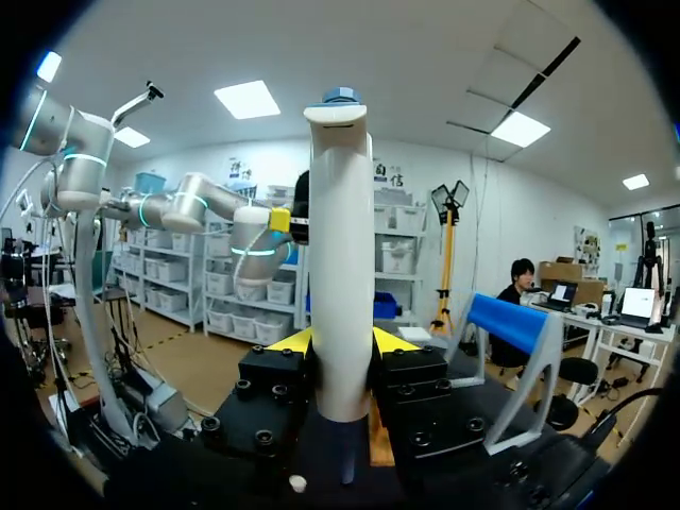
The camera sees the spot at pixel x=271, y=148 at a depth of 9 ft.
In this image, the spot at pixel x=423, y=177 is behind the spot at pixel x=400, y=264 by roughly 2 ft.
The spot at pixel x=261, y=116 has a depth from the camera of 7 ft.
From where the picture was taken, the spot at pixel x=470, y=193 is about 8 ft away.
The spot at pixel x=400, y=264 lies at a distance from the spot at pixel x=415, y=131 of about 5 ft.
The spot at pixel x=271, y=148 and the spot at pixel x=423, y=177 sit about 7 ft from each other.
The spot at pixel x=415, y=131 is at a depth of 8 ft.
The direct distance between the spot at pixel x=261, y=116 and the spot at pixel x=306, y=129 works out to 2 ft.
